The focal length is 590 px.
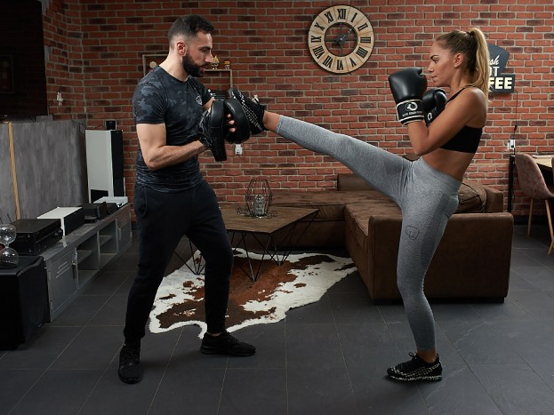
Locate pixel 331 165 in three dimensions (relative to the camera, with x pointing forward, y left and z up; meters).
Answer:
(6.14, -0.57, 0.44)

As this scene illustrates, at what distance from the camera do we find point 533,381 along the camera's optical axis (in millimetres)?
2672

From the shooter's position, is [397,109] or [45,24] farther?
[45,24]

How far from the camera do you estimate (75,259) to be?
12.6 feet

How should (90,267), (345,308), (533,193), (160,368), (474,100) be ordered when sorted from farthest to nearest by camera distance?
(533,193)
(90,267)
(345,308)
(160,368)
(474,100)

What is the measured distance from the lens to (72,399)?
255 cm

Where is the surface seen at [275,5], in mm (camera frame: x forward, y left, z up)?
(5840, 18, 2009)

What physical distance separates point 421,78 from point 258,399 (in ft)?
4.93

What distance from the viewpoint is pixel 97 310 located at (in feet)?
12.1

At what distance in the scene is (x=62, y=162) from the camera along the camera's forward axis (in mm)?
5009

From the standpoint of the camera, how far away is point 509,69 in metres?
5.94

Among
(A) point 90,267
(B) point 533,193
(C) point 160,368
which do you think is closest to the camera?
(C) point 160,368

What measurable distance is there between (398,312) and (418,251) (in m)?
1.23

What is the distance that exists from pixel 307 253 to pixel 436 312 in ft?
5.20

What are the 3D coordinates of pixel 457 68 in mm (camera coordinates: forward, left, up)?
(2325, -714, 549)

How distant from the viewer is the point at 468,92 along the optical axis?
225cm

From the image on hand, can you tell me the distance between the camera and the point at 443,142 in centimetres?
226

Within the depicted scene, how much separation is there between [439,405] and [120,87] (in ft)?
15.3

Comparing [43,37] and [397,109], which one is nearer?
[397,109]

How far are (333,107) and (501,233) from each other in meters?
2.80

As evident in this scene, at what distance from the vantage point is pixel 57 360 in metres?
2.95

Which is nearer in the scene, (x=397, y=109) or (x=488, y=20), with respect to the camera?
(x=397, y=109)

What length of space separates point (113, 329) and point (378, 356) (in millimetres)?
1513
